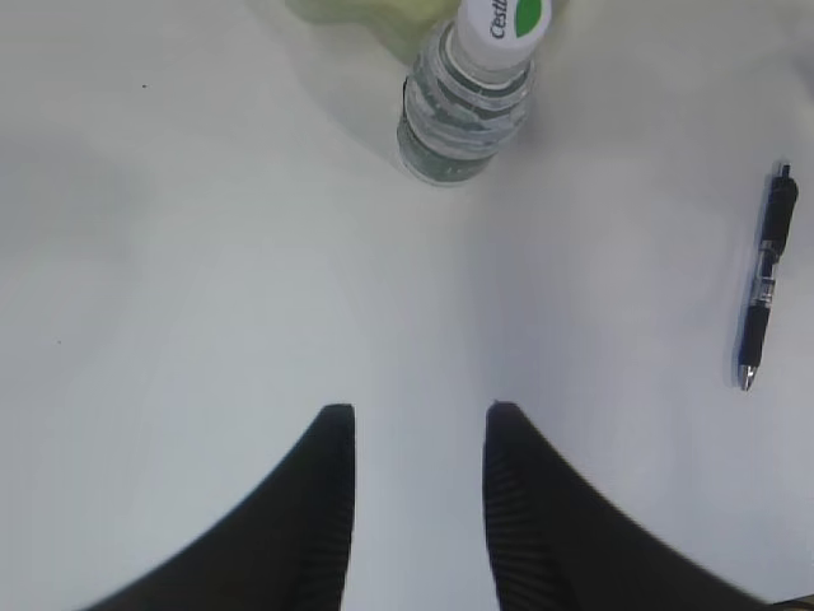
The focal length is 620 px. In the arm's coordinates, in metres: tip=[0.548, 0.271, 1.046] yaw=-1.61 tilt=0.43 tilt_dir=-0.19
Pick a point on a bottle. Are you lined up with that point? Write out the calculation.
Bottle: pixel (467, 88)
Spot straight below the gripper: (382, 364)
Offset right in the image ≈ 0.030 m
Offset up in the image ≈ 0.123 m
Image right, in the arm's axes = (cos(yaw), sin(yaw)) = (cos(-1.61), sin(-1.61)) = (-0.039, -0.999)
Image up, in the arm's axes = (-sin(yaw), cos(yaw)) = (0.999, -0.039)
Move = offset right × image right + offset up × image up = 0.030 × (-0.039, -0.999) + 0.123 × (0.999, -0.039) = (0.122, -0.035) m
Target = tip + move = (0.548, 0.271) + (0.122, -0.035) = (0.670, 0.236) m
Distance to move = √(0.122² + (-0.035)²) = 0.127 m
Lined up (within 0.02 m)? 0.127 ≥ 0.02, so no
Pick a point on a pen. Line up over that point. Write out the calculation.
Pen: pixel (784, 187)
Spot straight below the gripper: (382, 364)
Offset right in the image ≈ 0.257 m
Offset up in the image ≈ 0.115 m
Image right, in the arm's axes = (cos(yaw), sin(yaw)) = (cos(-1.61), sin(-1.61)) = (-0.039, -0.999)
Image up, in the arm's axes = (-sin(yaw), cos(yaw)) = (0.999, -0.039)
Move = offset right × image right + offset up × image up = 0.257 × (-0.039, -0.999) + 0.115 × (0.999, -0.039) = (0.105, -0.261) m
Target = tip + move = (0.548, 0.271) + (0.105, -0.261) = (0.653, 0.010) m
Distance to move = √(0.105² + (-0.261)²) = 0.281 m
Lined up before the move (within 0.02 m)? 0.281 ≥ 0.02, so no
